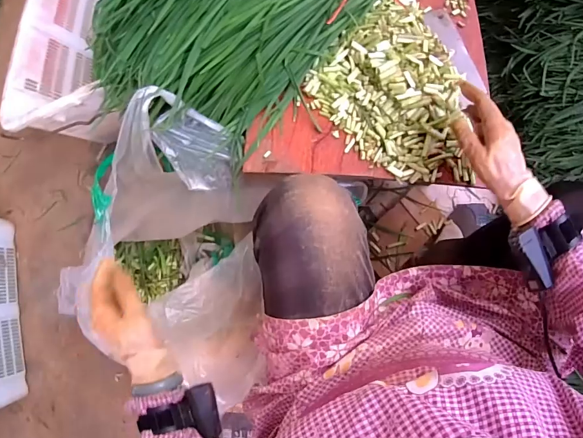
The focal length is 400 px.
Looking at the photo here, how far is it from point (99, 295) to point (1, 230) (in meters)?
0.892

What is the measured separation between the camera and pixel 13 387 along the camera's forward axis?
3.004 ft

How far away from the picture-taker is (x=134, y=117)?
0.505m

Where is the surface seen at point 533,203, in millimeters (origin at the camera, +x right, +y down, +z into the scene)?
(265, -22, 375)

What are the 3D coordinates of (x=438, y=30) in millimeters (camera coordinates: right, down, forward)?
(243, -309, 566)

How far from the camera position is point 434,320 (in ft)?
1.382

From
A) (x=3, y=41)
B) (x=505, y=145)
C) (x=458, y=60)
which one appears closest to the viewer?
(x=505, y=145)

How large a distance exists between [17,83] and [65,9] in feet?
0.960

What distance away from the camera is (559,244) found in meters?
0.355

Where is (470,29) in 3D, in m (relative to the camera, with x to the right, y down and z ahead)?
(0.303, -0.321, 0.566)

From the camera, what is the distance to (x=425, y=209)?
836 mm

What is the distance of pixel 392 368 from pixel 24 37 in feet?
3.536

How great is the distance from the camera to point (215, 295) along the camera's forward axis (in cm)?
64.1

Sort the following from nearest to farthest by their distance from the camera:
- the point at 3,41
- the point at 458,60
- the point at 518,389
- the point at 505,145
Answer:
1. the point at 518,389
2. the point at 505,145
3. the point at 458,60
4. the point at 3,41

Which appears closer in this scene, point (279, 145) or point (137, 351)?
point (137, 351)

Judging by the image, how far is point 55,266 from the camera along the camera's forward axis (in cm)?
105.7

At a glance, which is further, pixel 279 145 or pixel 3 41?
pixel 3 41

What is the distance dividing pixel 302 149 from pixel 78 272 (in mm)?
397

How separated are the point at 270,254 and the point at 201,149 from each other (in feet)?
0.794

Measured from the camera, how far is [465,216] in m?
0.840

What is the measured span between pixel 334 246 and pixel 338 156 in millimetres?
197

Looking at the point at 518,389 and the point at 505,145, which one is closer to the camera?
the point at 518,389

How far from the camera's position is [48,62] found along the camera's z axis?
843 millimetres
